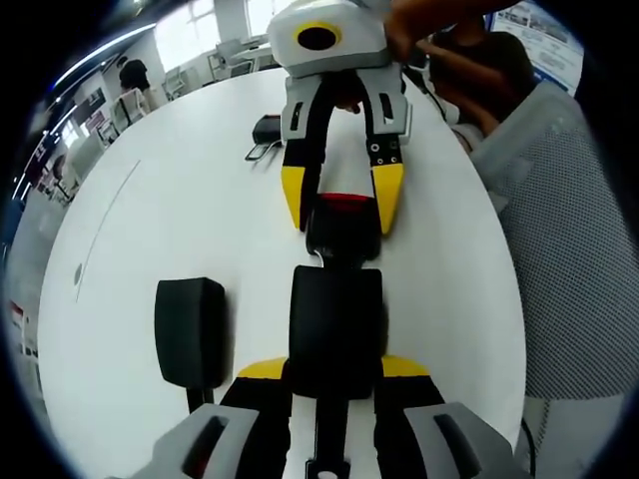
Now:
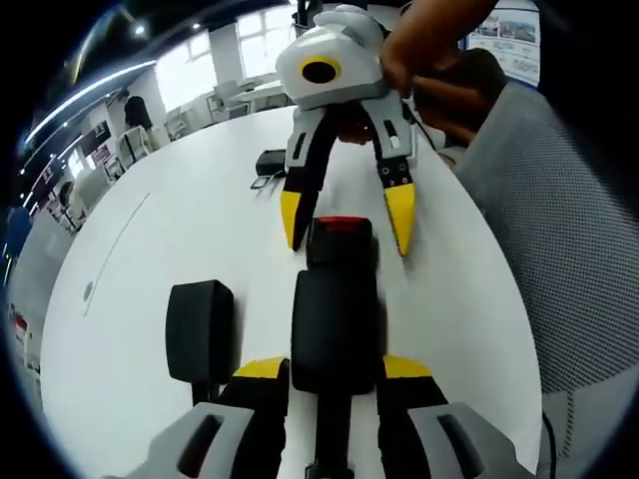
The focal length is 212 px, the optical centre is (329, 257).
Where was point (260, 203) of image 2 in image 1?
[256, 175]
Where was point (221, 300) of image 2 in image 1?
[210, 300]
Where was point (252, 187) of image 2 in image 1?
[247, 158]
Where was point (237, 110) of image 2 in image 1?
[239, 68]
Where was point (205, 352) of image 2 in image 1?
[197, 357]
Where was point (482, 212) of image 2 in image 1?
[498, 207]
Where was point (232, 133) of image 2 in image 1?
[230, 94]
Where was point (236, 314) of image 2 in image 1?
[228, 312]
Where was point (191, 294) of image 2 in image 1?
[178, 292]
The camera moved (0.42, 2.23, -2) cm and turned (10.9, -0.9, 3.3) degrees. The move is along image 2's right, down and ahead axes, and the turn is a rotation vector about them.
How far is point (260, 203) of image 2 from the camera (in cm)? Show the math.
Match in image 1: (256, 175)
Lens distortion: too large to triangulate
Depth ≈ 22.5 cm
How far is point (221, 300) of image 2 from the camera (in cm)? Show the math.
Match in image 1: (210, 300)
Lens distortion: too large to triangulate
Depth ≈ 13.3 cm
